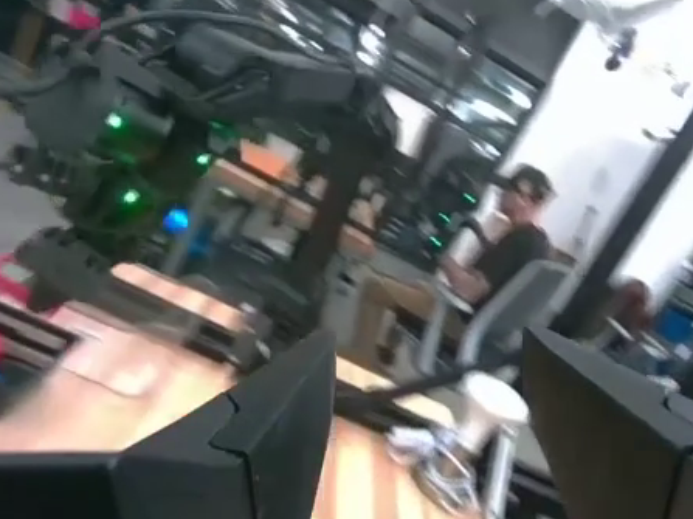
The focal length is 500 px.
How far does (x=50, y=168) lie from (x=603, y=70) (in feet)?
15.633

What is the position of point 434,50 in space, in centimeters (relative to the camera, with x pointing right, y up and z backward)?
(77.8, 182.6, -433.3)

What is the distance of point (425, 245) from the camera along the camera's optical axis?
2843mm

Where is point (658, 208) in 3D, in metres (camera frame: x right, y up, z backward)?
(0.436, 0.072, -0.664)

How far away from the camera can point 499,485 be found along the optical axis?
0.714 meters

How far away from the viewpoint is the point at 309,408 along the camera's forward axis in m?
0.082

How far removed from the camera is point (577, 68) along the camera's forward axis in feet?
13.812

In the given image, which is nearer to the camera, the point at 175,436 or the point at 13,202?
the point at 175,436

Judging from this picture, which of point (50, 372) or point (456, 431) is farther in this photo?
point (456, 431)

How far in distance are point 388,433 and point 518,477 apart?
242 millimetres

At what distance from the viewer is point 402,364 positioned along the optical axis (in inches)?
104.67

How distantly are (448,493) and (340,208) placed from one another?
1.383 feet

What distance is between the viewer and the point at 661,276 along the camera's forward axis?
14.409ft

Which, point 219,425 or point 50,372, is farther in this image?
point 50,372

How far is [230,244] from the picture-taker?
319.0 centimetres

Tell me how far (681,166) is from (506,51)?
4230 mm

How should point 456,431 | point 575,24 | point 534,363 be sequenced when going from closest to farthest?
1. point 534,363
2. point 456,431
3. point 575,24

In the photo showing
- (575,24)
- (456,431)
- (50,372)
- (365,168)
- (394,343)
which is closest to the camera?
(50,372)

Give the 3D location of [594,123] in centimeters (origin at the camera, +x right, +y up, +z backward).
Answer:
(217.9, 119.8, -422.7)

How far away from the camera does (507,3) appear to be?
4.318m

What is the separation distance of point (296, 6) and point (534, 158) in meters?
2.439

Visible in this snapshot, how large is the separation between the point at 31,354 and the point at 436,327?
204.8 centimetres

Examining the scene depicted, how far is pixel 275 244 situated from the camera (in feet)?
11.170
